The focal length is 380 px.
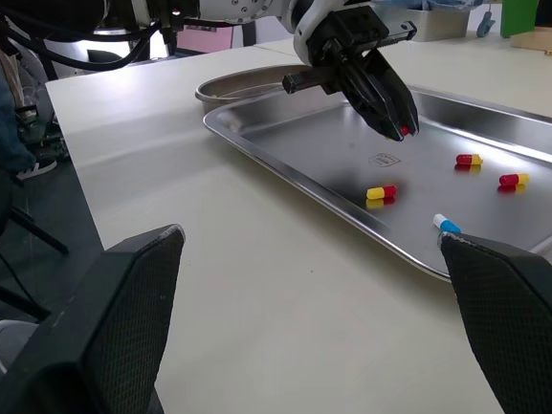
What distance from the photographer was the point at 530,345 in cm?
6.5

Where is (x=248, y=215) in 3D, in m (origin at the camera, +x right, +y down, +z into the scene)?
(-0.018, 0.006, 0.241)

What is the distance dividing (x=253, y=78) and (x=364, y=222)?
35.1 centimetres

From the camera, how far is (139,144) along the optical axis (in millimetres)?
364

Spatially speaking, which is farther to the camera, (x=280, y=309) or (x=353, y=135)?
(x=353, y=135)

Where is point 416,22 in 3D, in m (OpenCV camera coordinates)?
(0.255, -0.335, 0.673)

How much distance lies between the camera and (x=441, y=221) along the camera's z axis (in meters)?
0.208

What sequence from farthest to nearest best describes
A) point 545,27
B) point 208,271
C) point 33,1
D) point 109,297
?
point 545,27 → point 33,1 → point 208,271 → point 109,297

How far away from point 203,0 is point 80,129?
0.216m

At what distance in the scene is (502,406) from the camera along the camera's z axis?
73 millimetres

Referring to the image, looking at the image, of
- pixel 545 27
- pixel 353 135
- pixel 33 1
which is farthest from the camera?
pixel 545 27

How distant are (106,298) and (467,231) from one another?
0.197 meters

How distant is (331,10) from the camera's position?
262 millimetres

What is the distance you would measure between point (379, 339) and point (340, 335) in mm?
16

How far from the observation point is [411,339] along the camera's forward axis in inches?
5.92

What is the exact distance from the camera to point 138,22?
288 millimetres

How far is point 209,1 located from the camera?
294 mm

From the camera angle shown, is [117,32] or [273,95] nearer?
[117,32]

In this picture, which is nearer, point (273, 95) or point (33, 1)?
point (33, 1)

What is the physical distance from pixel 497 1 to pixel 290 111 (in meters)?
0.503

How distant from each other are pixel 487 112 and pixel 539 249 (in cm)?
15.5

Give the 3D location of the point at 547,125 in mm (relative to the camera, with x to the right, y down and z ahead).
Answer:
(199, -59, 266)

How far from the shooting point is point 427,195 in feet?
0.796
